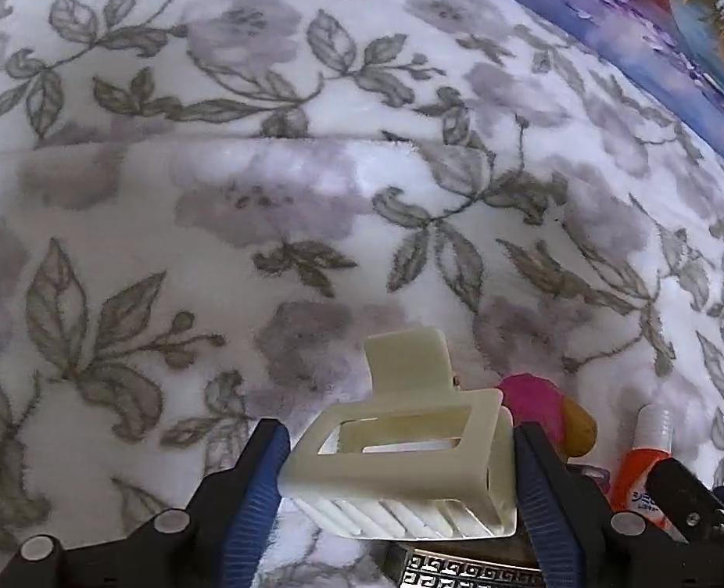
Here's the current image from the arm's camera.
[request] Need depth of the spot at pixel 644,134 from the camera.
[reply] 27.7 cm
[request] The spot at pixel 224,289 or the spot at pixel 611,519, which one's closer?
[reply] the spot at pixel 611,519
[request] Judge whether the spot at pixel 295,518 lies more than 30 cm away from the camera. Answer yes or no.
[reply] no
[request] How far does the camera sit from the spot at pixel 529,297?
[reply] 20.2 cm
